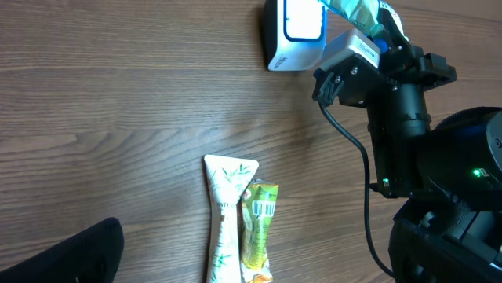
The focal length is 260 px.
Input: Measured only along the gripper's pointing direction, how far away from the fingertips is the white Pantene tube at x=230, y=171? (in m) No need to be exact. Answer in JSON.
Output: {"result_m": 0.23}
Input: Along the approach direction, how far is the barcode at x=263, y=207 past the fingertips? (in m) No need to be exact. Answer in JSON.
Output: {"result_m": 0.19}
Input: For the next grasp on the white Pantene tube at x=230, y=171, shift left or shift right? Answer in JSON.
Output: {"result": "left"}
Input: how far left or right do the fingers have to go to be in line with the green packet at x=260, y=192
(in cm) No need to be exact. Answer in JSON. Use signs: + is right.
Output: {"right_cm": 1}
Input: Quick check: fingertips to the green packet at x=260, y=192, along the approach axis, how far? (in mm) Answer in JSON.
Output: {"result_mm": 200}
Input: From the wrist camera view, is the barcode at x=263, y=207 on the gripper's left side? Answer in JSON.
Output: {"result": false}
